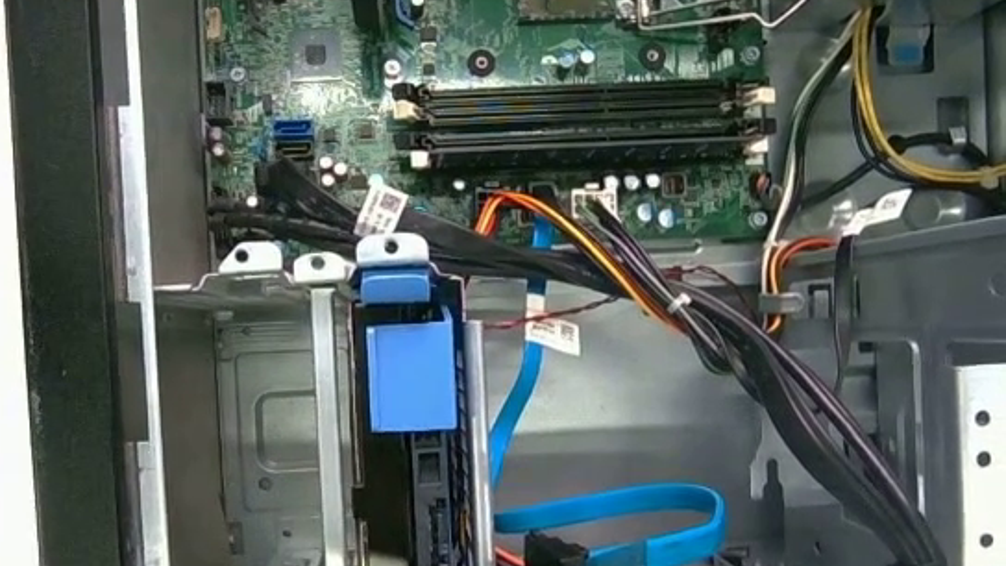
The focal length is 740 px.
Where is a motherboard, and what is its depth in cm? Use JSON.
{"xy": [437, 47], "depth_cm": 32.3}
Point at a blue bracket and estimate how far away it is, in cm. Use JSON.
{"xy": [407, 354], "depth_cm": 18.2}
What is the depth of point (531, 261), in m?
0.270
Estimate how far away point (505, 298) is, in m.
0.300
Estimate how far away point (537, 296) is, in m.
0.281
